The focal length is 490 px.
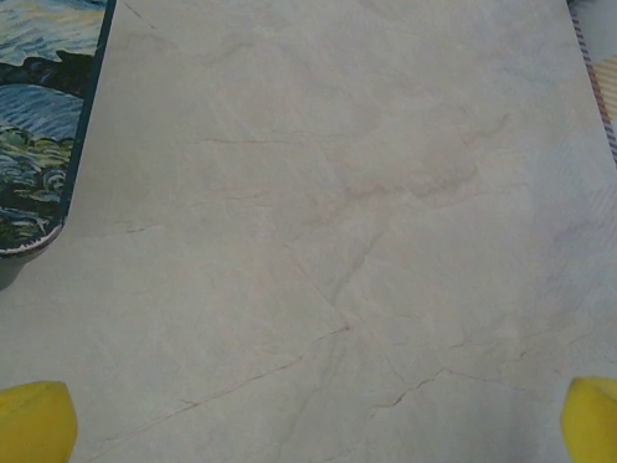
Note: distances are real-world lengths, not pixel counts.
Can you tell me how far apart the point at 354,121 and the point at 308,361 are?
0.16 m

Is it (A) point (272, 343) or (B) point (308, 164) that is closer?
(A) point (272, 343)

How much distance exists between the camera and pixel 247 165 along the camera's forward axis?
0.26 metres

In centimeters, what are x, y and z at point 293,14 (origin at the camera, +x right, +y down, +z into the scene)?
(-1.0, -14.2, 31.5)

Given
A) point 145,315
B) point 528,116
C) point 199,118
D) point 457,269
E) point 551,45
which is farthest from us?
point 551,45

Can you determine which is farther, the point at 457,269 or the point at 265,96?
the point at 457,269

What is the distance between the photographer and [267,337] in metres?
0.24

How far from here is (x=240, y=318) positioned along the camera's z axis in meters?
0.24

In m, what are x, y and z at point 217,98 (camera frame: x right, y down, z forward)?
(-0.049, -0.072, 0.261)

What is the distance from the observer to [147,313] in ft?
0.69

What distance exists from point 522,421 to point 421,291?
0.421ft

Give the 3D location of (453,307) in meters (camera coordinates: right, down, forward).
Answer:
(0.100, 0.052, 0.335)

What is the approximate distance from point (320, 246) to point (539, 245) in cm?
24.9

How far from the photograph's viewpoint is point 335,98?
31.8 cm

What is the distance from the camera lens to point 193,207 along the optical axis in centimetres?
23.6

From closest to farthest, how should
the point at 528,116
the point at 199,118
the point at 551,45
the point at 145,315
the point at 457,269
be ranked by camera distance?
the point at 145,315 → the point at 199,118 → the point at 457,269 → the point at 528,116 → the point at 551,45

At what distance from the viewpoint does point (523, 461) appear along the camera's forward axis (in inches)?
13.26

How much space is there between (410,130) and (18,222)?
0.29m

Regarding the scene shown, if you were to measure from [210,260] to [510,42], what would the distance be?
1.427 feet

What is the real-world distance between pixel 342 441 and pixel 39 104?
208mm

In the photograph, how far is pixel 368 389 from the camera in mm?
271

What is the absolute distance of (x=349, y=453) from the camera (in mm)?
253

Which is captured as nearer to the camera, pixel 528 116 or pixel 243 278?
pixel 243 278
